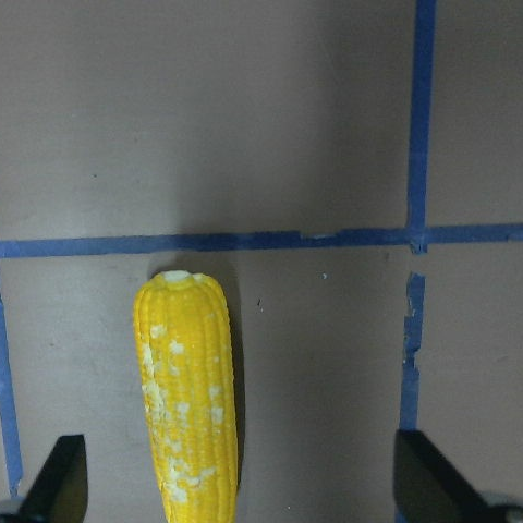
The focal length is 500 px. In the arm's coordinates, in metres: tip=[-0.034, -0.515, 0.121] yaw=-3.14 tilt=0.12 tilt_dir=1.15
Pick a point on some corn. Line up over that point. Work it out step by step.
Corn: at (180, 311)
Where the gripper would land: (230, 334)
Gap right in the image ≈ -0.024 m
Gap up in the image ≈ 0.016 m
Image right, in the arm's axes = (cos(yaw), sin(yaw)) = (cos(-3.14), sin(-3.14)) = (-1.000, -0.002)
Image up, in the arm's axes = (-sin(yaw), cos(yaw)) = (0.002, -1.000)
Move = gap right × image right + gap up × image up = -0.024 × (-1.000, -0.002) + 0.016 × (0.002, -1.000) = (0.024, -0.016) m
Target = tip + move = (-0.034, -0.515) + (0.024, -0.016) = (-0.010, -0.531) m
Length of the move = √(0.024² + (-0.016)²) = 0.029 m
Lined up before moving (within 0.02 m)? 0.029 ≥ 0.02, so no
